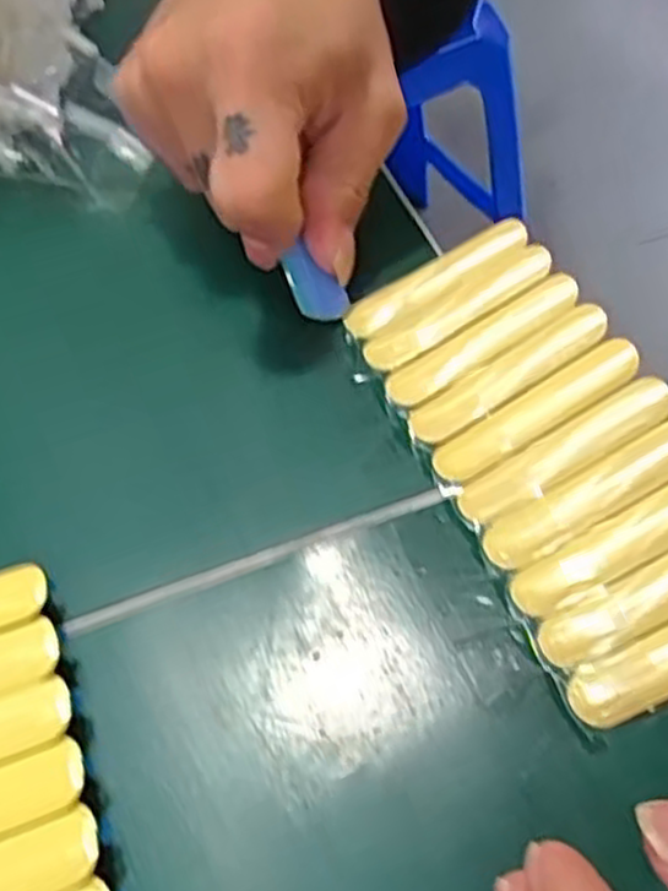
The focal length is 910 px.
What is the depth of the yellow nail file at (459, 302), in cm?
27.4
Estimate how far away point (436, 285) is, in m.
0.281
